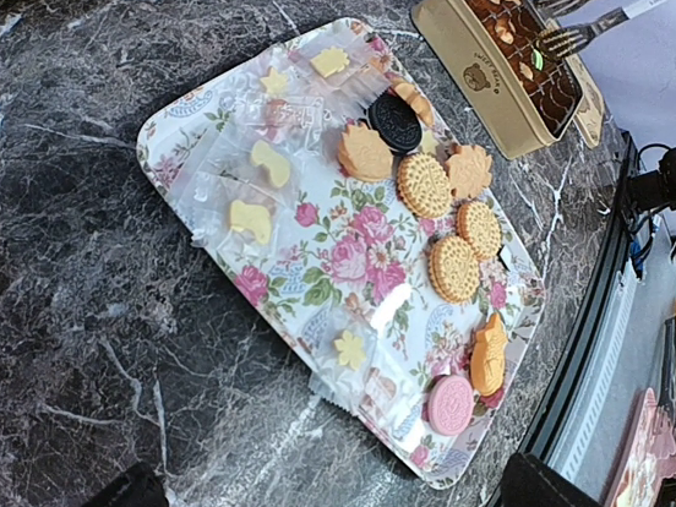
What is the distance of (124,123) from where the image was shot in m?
0.198

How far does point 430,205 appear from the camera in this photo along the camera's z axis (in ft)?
0.940

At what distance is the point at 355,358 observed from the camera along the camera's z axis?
23.6cm

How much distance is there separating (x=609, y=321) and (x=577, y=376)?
118mm

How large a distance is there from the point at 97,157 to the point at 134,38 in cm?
8.1

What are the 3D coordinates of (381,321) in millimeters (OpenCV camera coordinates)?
(27, 42, 260)

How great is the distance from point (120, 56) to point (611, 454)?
654 mm

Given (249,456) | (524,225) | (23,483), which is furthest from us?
(524,225)

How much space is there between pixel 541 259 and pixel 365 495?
28.5 cm

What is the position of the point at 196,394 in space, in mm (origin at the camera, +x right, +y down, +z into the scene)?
(-70, 70, 194)

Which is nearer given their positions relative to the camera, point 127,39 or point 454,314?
point 127,39

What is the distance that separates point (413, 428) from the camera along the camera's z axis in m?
0.259

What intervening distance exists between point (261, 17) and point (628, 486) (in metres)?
0.699

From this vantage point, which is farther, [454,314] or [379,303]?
[454,314]

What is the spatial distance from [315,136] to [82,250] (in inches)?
5.91

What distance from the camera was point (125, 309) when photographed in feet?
0.602

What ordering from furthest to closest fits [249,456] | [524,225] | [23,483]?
[524,225] → [249,456] → [23,483]

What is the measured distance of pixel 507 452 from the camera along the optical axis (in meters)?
0.313

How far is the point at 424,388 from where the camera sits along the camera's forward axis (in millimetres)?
270

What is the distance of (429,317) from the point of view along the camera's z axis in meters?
0.283

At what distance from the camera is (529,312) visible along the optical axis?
0.345 metres

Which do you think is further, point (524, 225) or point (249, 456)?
point (524, 225)

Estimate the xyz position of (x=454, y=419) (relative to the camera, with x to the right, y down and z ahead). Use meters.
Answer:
(0.082, 0.115, 0.271)
